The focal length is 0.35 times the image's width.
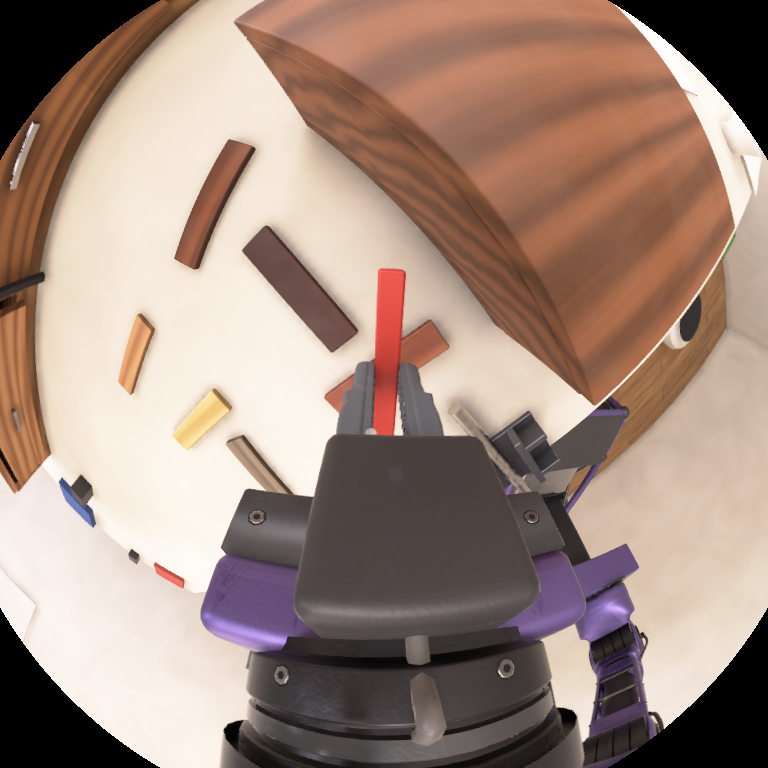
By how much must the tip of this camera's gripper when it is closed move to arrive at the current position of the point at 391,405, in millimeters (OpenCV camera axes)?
(3, 20, 2)

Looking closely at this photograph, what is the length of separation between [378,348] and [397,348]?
0.036 ft

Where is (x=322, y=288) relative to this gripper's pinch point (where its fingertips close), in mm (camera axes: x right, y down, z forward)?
(-59, -83, 67)

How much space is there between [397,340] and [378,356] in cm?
1.5

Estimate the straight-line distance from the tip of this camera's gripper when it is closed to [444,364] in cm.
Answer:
12.8

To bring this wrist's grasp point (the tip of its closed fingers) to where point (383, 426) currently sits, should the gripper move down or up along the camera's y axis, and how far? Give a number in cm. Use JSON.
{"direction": "down", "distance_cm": 3.5}

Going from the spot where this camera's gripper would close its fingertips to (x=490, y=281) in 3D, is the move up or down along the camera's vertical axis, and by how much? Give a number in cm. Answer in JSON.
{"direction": "up", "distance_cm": 6.0}

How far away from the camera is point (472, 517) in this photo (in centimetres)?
3.4

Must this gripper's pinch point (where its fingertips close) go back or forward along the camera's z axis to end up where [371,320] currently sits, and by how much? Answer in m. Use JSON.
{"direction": "forward", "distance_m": 0.088}

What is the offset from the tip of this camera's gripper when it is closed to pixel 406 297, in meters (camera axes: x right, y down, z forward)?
(0.020, -0.076, 0.077)

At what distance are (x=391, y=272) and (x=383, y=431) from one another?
10.3 cm

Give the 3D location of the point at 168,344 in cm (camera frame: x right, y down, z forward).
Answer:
(-27.2, -5.0, 25.9)

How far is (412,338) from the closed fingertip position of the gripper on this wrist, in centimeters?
9.8

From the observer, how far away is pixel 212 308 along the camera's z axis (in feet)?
0.797

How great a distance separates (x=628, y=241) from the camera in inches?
2.94

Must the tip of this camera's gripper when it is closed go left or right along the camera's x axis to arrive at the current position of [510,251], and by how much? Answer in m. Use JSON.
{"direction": "right", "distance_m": 0.051}

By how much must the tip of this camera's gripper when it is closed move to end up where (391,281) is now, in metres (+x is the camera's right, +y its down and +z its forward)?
(0.003, -0.048, -0.033)

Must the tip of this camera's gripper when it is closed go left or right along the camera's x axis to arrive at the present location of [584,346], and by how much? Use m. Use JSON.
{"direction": "right", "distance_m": 0.092}

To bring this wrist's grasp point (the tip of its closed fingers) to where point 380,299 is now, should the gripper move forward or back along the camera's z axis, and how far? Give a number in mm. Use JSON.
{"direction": "back", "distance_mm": 29}

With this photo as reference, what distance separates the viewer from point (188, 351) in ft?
0.868
